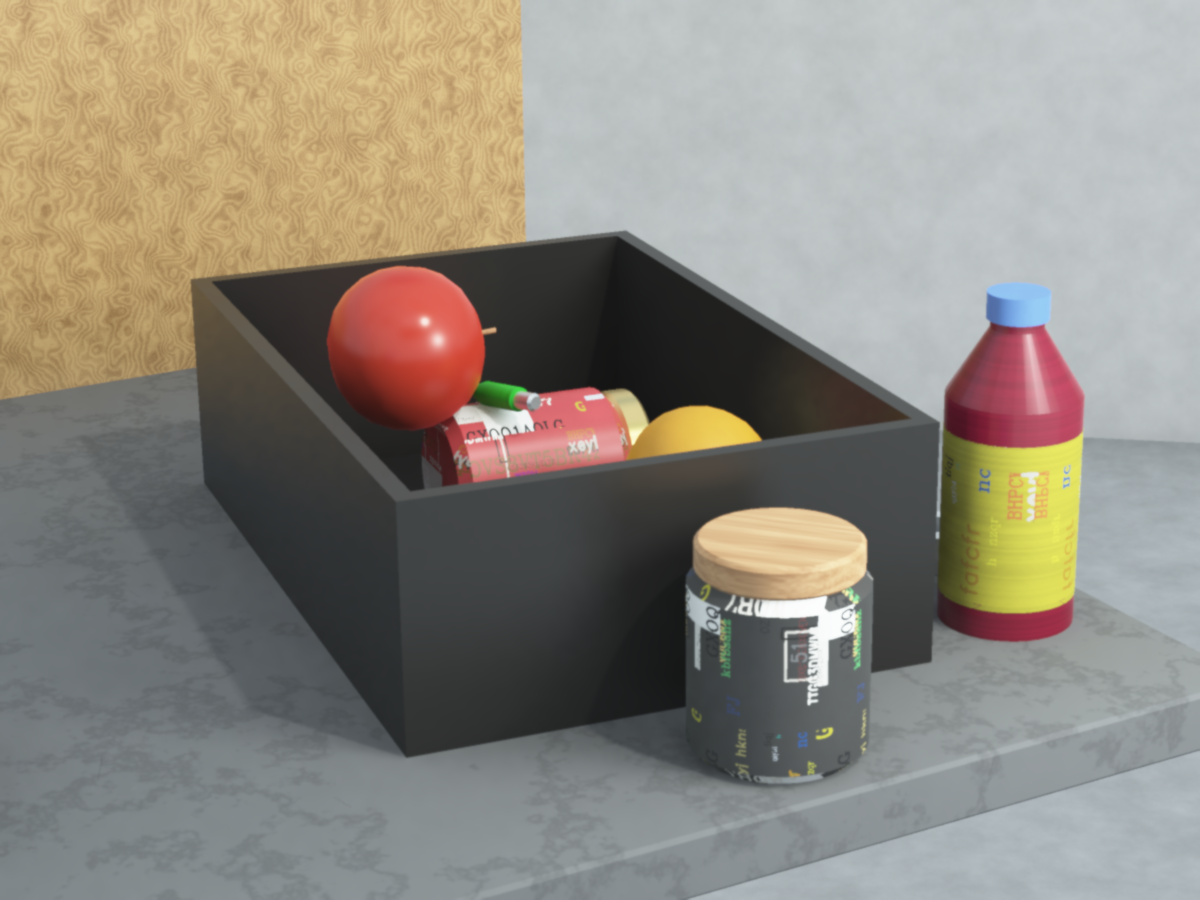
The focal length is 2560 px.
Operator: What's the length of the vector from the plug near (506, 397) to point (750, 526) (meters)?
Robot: 0.24
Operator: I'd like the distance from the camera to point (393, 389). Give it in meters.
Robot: 1.27
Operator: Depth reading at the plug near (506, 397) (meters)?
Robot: 1.31
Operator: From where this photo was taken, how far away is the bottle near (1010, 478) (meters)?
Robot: 1.21
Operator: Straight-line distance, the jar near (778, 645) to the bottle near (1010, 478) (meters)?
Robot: 0.19
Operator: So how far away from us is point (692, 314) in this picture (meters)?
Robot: 1.40
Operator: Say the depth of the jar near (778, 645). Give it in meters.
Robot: 1.07
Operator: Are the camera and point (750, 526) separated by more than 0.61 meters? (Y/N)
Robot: Y
